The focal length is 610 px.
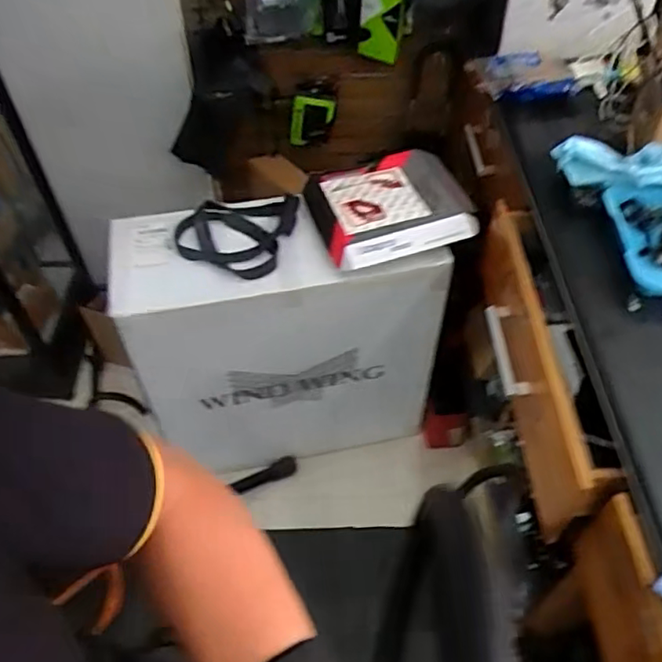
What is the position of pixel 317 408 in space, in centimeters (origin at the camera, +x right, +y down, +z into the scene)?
(-3.4, 19.1, 151.2)

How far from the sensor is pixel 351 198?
122.3 centimetres

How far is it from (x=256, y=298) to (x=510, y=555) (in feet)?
2.57

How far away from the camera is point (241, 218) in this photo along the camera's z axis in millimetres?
1276

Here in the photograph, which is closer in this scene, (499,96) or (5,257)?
(499,96)

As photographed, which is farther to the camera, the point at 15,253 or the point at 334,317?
the point at 15,253

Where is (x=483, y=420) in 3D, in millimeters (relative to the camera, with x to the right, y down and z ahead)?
(351, 205, 1405)

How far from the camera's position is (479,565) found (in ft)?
2.73

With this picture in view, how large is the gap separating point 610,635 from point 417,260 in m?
0.70

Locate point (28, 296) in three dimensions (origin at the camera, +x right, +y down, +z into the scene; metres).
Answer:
(-0.851, -0.098, 1.718)

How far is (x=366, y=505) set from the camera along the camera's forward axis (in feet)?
5.30

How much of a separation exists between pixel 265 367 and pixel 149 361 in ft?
0.82

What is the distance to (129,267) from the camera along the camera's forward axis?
1191mm

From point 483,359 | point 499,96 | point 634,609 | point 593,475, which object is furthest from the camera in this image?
point 483,359

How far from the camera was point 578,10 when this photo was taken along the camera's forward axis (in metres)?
1.28

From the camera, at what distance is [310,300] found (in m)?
1.20

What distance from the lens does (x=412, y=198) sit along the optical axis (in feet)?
3.94

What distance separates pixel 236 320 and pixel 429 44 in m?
0.85

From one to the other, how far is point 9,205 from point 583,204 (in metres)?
1.31

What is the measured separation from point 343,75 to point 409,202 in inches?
21.64

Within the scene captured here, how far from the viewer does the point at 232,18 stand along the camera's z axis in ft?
4.51

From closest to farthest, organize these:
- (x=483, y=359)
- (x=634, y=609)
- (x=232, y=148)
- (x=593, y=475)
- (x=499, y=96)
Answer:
(x=634, y=609) < (x=593, y=475) < (x=499, y=96) < (x=483, y=359) < (x=232, y=148)

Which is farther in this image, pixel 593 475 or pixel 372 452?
pixel 372 452
